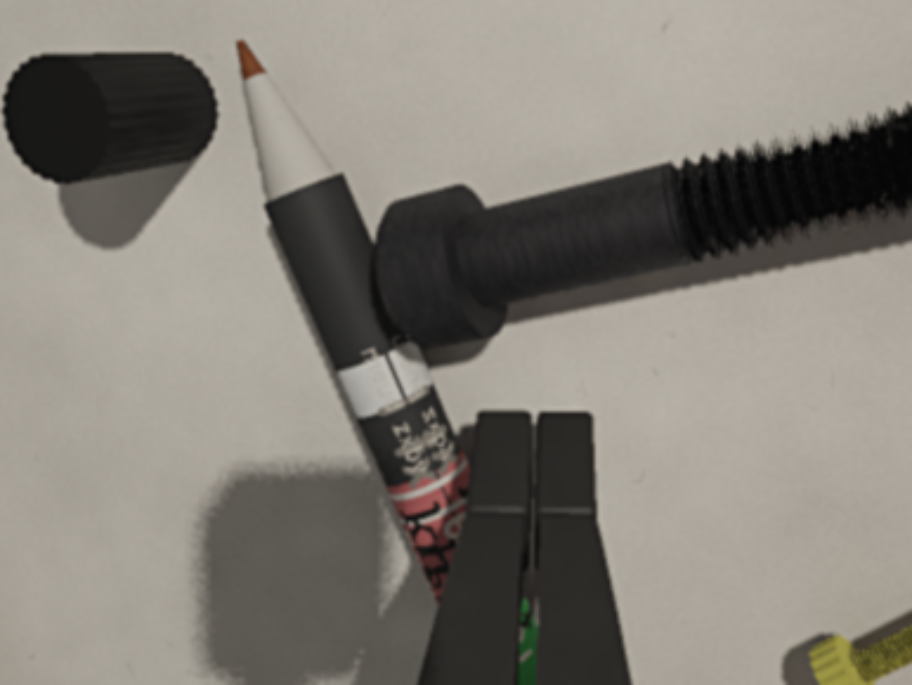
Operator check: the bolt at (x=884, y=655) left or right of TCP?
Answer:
right
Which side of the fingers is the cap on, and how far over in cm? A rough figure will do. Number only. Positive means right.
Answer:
-7
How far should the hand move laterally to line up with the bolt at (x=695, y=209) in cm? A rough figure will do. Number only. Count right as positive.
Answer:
2
